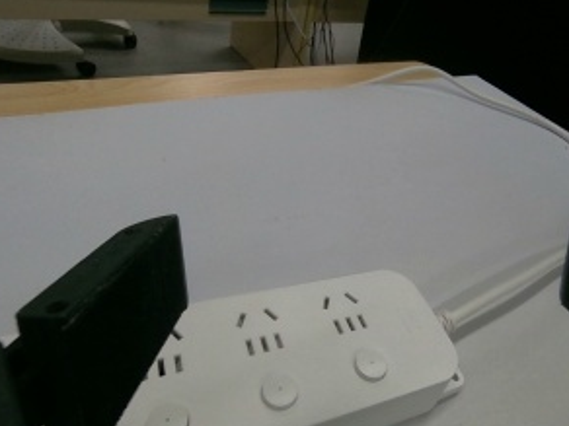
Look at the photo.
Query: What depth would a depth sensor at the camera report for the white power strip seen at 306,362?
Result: That's 18.3 cm.
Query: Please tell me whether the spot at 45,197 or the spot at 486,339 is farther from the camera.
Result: Looks like the spot at 45,197.
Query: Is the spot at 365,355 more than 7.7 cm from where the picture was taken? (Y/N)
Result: Y
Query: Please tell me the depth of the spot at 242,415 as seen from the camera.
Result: The spot at 242,415 sits about 16.3 cm away.
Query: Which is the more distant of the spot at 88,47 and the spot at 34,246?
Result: The spot at 88,47 is deeper.
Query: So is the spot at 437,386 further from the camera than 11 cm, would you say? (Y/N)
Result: Y
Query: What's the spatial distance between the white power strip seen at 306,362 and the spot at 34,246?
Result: It's about 17.2 cm.
